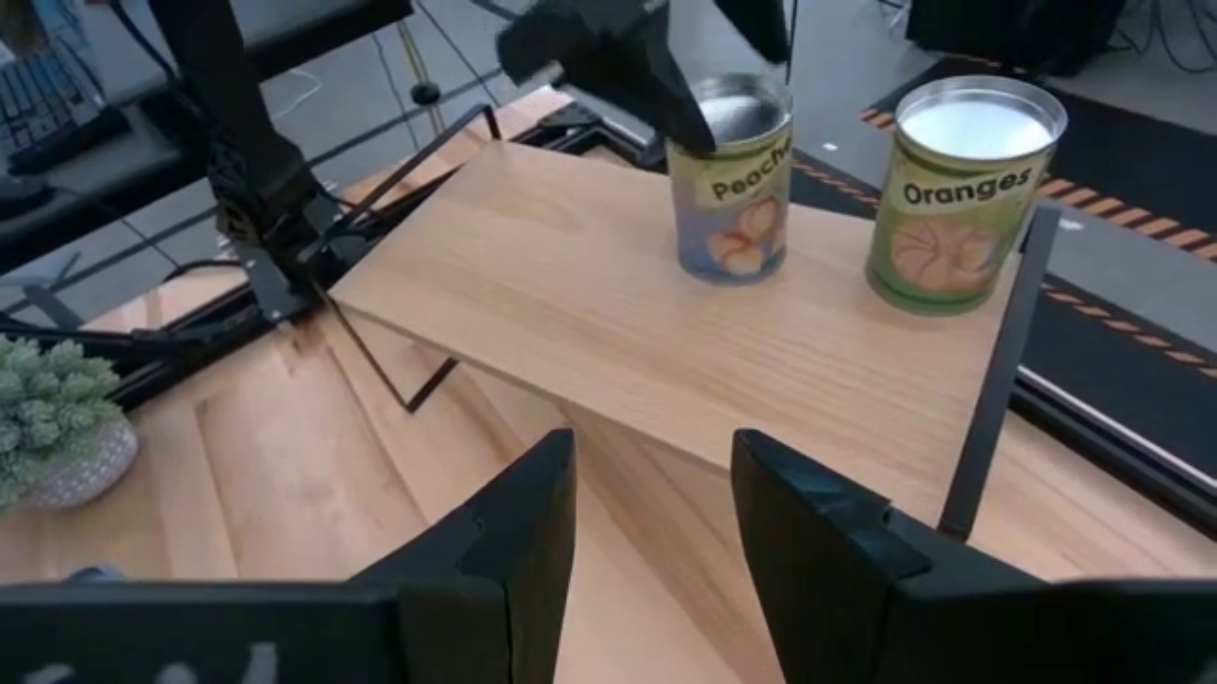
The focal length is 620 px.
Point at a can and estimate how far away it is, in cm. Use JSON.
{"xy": [982, 124], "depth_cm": 27.3}
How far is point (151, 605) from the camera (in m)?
0.035
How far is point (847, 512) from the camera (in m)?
0.073
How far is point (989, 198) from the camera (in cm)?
26.8
